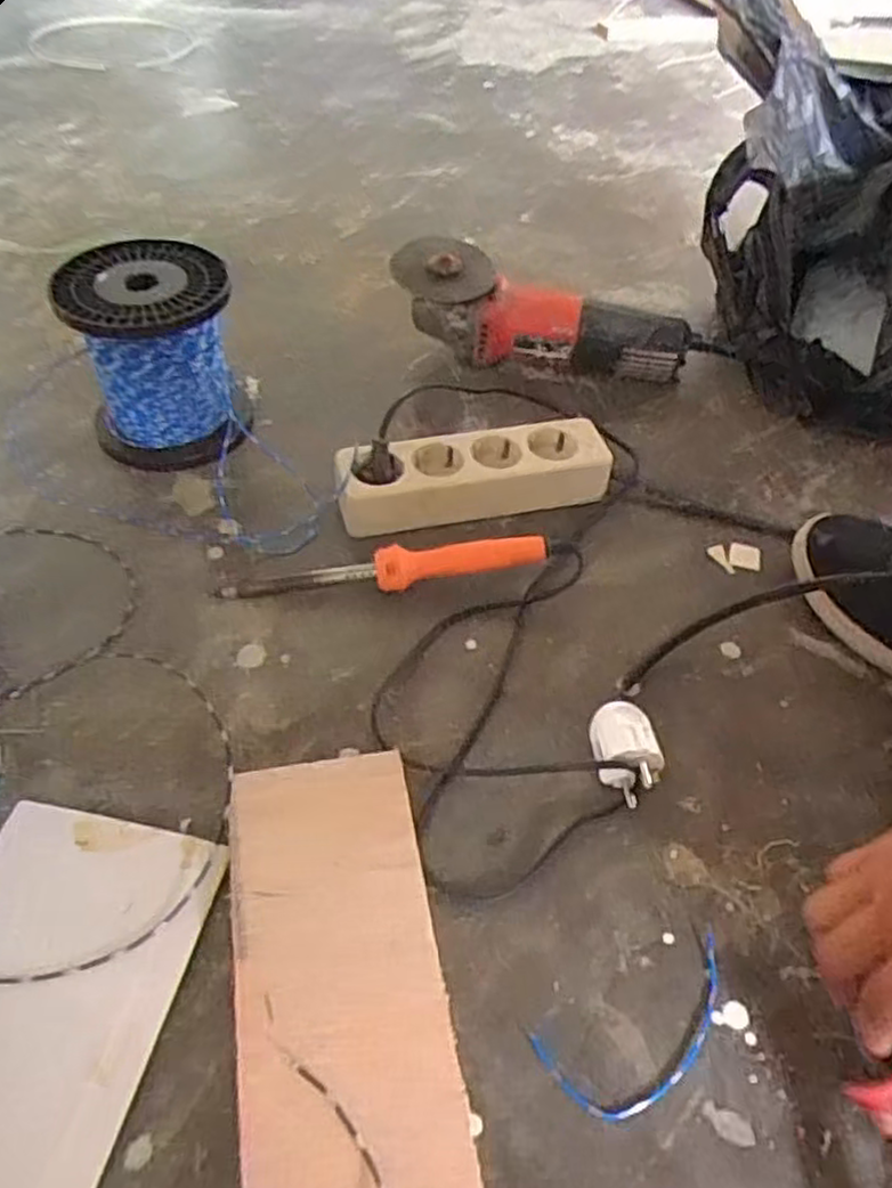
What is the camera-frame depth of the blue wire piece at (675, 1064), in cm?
37.6
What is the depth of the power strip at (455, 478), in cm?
59.7
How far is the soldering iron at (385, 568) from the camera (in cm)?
53.7
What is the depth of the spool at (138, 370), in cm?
60.3
